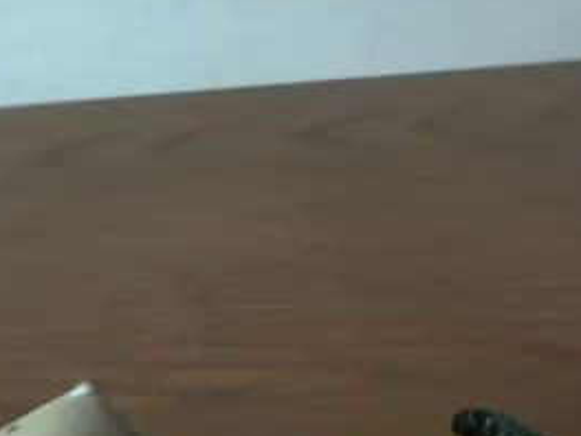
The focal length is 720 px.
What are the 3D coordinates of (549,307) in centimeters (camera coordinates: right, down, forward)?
(13.0, 4.6, 40.1)

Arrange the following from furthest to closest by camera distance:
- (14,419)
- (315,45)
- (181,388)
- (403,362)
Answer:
(315,45) > (403,362) > (181,388) > (14,419)

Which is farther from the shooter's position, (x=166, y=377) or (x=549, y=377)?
(x=549, y=377)

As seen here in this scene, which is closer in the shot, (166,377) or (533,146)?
(166,377)

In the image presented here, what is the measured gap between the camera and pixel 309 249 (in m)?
0.428

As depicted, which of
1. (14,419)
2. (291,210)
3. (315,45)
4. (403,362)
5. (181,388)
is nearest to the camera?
(14,419)

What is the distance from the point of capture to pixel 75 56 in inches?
21.77

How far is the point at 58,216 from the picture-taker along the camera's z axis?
0.437 m

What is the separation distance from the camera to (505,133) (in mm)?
577

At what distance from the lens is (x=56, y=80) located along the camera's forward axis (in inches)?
22.01

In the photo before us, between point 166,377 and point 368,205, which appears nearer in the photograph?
point 166,377

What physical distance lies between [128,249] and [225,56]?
0.239 meters

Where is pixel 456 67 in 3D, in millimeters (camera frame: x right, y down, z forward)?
(146, -137, 682)

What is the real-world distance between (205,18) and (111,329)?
0.306 metres

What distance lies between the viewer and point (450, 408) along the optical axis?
0.335 meters

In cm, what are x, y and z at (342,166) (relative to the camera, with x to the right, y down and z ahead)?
(3.4, -3.7, 51.7)

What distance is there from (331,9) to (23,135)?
0.889 feet

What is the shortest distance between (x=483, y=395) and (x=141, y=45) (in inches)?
14.66

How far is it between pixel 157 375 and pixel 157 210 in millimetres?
145

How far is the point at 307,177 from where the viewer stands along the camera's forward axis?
0.498m

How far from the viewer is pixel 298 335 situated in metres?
0.365

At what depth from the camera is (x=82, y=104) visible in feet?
1.905

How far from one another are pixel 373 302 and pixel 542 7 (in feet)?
1.333
